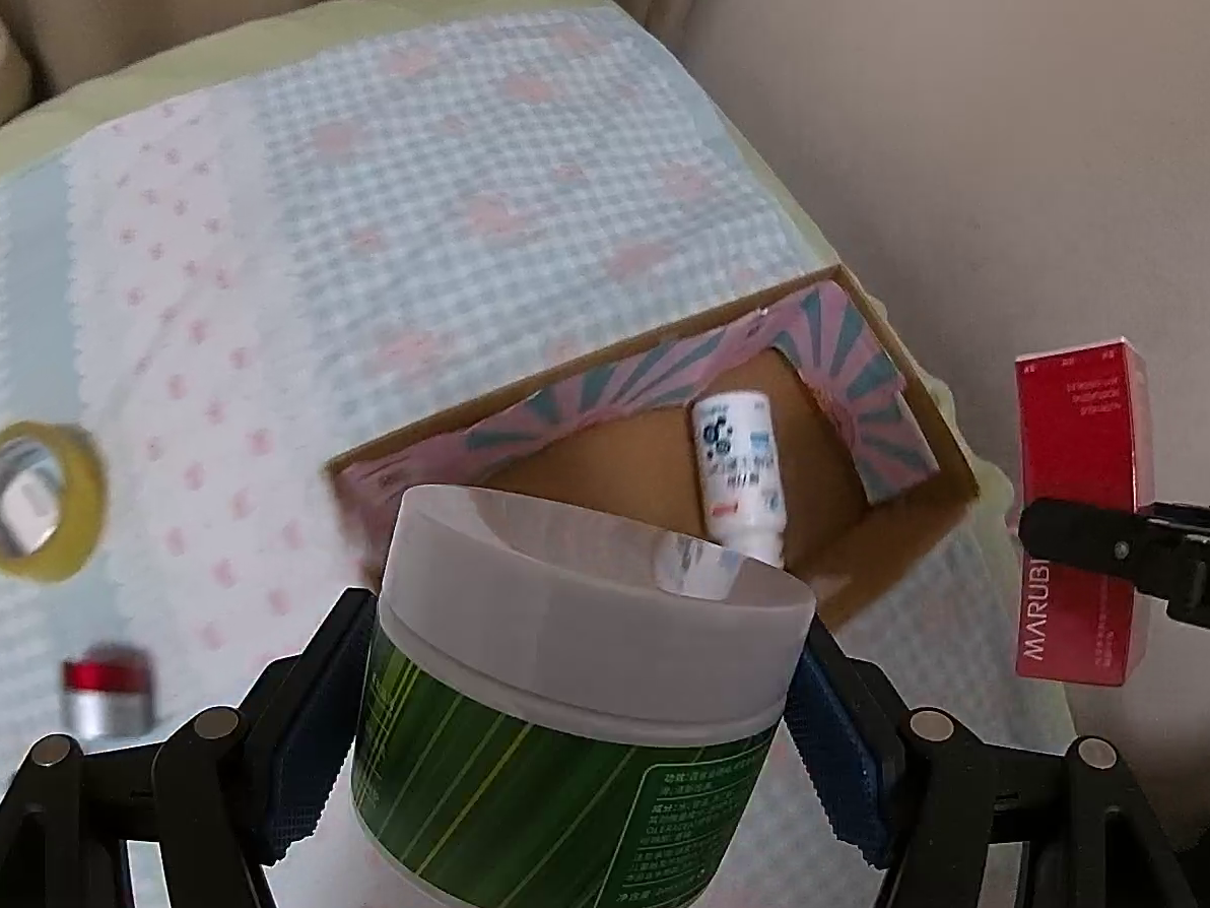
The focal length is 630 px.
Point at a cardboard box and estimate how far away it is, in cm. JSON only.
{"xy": [1091, 635], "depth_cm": 12.4}
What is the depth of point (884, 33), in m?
0.482
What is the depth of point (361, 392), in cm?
34.9
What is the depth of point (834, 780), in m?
0.075
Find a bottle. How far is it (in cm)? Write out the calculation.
Position in the image: (741, 493)
Endpoints: (700, 488), (780, 475)
Span in pixels = √((780 - 700)² + (488 - 475)²) = 81 px
True span ≈ 4.4 cm
Distance = focal length × true span / span in pixels = 630 × 4.4 / 81 = 34.2 cm
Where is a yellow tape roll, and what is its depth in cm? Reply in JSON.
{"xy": [65, 461], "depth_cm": 29.0}
